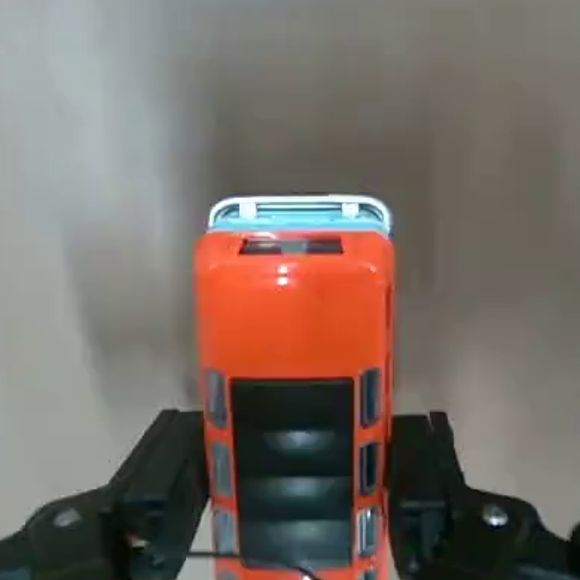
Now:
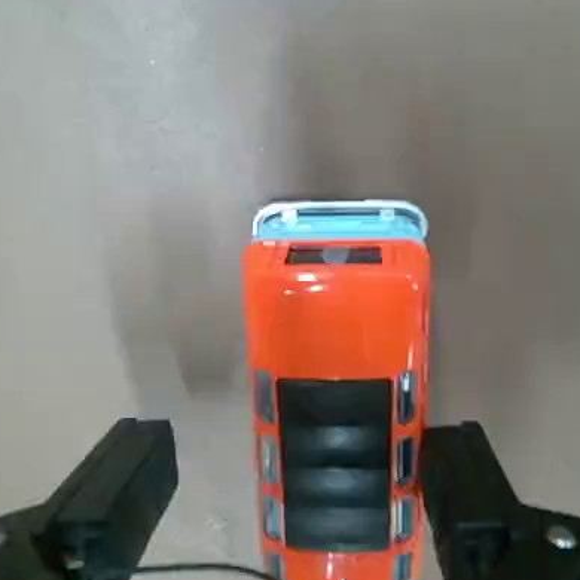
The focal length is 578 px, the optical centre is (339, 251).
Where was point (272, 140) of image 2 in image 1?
out of view
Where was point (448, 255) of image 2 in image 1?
out of view
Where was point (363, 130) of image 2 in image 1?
out of view
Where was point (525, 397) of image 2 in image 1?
out of view
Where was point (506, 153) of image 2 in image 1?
out of view
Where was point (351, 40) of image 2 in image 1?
out of view
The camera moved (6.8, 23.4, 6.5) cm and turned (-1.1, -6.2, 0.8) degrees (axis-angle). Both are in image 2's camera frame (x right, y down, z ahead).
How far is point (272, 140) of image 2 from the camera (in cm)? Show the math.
In image 1: out of view, so can't triangulate
Depth by eye ≈ 16.8 cm
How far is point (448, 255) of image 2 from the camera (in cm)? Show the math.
In image 1: out of view, so can't triangulate
Depth by eye ≈ 17.9 cm
